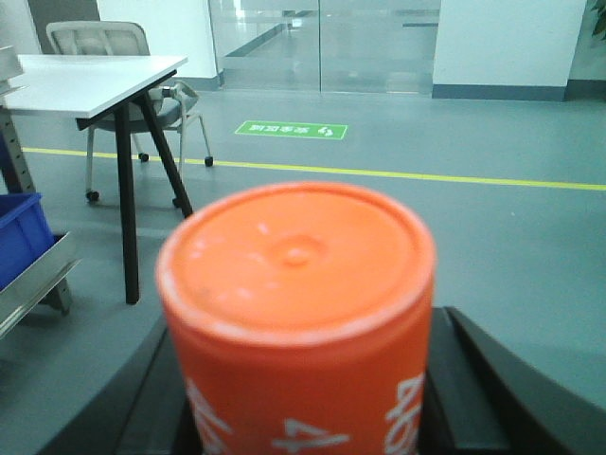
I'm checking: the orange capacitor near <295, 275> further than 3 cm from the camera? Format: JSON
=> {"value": true}
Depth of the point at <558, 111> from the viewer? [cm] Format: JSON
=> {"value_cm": 329}
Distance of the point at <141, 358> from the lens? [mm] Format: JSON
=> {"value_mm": 88}
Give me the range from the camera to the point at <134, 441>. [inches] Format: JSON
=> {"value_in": 3}
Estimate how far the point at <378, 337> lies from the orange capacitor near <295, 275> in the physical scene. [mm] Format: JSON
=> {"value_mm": 16}
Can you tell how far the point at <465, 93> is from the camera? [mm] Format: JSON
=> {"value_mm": 3603}
